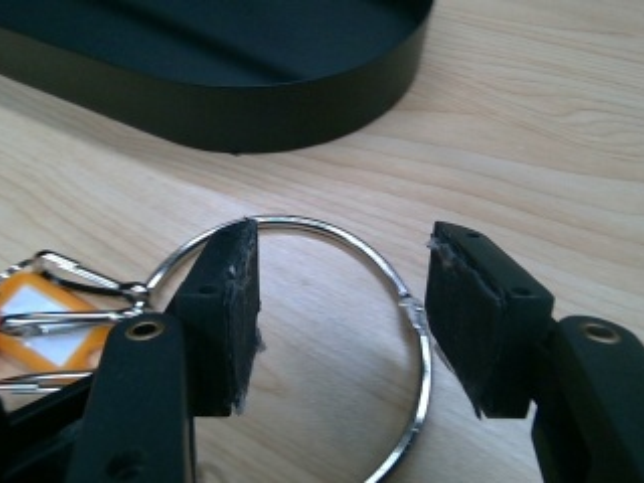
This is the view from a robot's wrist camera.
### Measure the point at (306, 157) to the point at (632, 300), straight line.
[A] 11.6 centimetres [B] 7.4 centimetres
A

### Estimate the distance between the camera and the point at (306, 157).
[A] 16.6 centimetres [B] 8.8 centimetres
A

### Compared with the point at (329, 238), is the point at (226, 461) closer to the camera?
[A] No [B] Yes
B

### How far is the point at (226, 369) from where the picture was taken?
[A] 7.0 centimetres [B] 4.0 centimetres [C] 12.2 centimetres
A

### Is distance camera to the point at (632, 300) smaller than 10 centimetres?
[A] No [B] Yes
A

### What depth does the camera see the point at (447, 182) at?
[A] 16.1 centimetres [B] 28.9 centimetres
A

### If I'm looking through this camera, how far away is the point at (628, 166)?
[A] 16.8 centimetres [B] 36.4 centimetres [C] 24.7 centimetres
A

